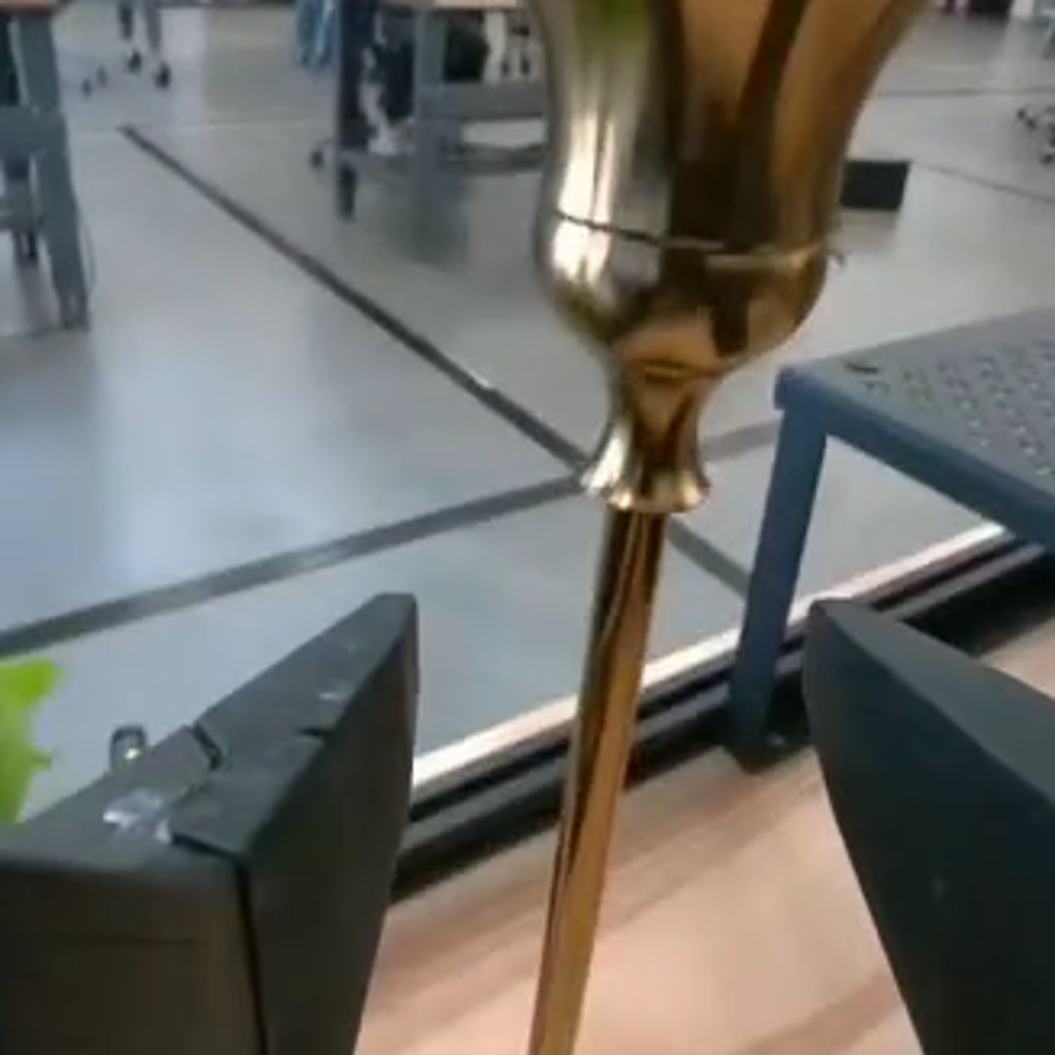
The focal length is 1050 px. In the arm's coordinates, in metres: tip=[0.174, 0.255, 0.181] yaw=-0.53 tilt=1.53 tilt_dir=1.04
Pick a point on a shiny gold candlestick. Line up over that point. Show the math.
Shiny gold candlestick: pixel (721, 40)
Going straight down, the gripper lands at: (619, 669)
Error right in the image ≈ 0.002 m
Error up in the image ≈ -0.003 m
Image right, in the arm's axes = (cos(yaw), sin(yaw)) = (cos(-0.53), sin(-0.53)) = (0.863, -0.506)
Image up, in the arm's axes = (-sin(yaw), cos(yaw)) = (0.506, 0.863)
Move = error right * image right + error up * image up = 0.002 * (0.863, -0.506) + (-0.003) * (0.506, 0.863) = (0.000, -0.004) m
Target = tip + move = (0.174, 0.255) + (0.000, -0.004) = (0.174, 0.251) m
Distance to move = sqrt(0.000^2 + (-0.004)^2) = 0.004 m
Lined up already (within 0.02 m)? 0.004 < 0.02, so yes
